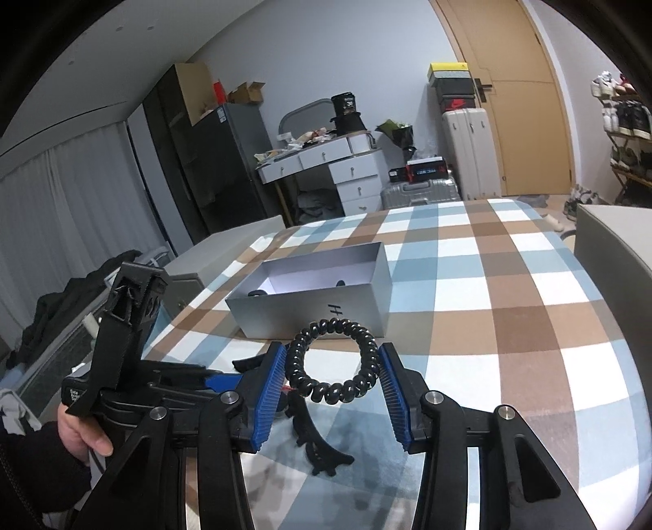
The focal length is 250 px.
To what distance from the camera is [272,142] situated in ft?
6.973

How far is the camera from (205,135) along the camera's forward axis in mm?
1783

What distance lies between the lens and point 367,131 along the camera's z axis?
1.562 m

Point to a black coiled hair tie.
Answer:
(332, 360)

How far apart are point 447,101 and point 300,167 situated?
1.165 meters

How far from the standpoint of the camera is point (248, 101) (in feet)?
5.893

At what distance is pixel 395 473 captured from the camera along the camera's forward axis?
12.6 cm

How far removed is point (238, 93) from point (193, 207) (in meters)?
1.331

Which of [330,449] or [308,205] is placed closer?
[330,449]

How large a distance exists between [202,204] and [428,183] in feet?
7.258

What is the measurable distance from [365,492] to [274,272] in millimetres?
304

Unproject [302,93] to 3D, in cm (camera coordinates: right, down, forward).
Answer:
(-27.4, -169.0, 176.8)

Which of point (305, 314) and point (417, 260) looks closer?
point (305, 314)

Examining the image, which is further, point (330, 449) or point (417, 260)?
point (417, 260)

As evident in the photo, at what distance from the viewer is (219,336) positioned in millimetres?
342

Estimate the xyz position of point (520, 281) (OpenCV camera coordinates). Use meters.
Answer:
(0.222, -0.002, 0.237)

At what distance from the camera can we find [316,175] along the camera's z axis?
215.0 cm

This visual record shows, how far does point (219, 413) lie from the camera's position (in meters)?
0.066
